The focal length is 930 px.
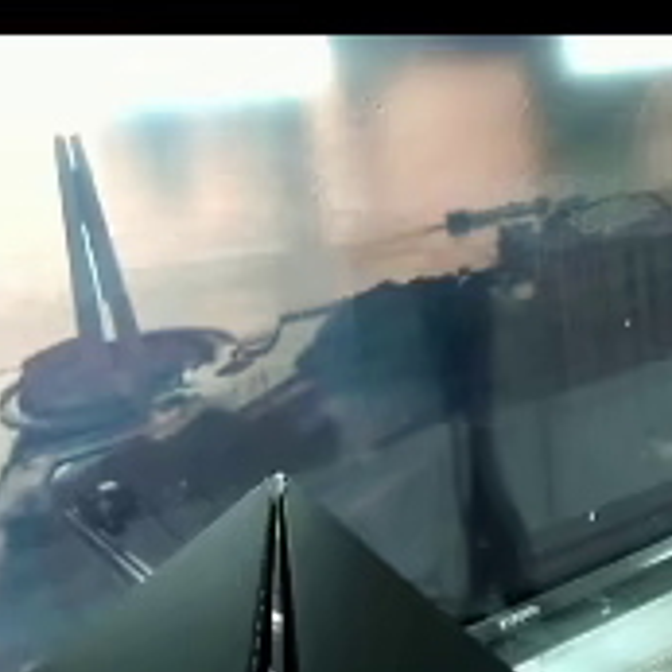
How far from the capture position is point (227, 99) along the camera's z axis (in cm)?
39.9

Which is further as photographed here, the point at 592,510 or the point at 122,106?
the point at 592,510

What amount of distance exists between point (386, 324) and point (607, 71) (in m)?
0.186

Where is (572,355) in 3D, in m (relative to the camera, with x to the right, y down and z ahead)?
(0.128, 0.011, 0.516)

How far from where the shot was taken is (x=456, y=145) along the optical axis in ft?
1.519

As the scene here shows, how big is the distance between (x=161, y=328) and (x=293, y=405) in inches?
2.95

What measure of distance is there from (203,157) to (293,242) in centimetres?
5.6

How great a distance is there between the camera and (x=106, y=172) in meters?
0.375

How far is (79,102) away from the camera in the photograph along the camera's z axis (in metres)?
0.367

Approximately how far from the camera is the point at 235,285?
1.338ft

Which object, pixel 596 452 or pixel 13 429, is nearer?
pixel 13 429

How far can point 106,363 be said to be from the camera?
0.381 metres

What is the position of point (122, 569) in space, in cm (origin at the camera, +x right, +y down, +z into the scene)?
(-9.2, 10.1, 39.4)

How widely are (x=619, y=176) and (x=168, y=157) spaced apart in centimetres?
25.7

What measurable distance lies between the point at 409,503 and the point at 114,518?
0.510 feet

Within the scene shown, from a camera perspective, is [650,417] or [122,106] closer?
[122,106]

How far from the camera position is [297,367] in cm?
42.8

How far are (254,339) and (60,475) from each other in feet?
0.337

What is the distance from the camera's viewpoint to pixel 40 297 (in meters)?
0.365

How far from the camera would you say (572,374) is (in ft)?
1.698

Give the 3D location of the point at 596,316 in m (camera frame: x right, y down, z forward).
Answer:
(0.142, -0.010, 0.521)
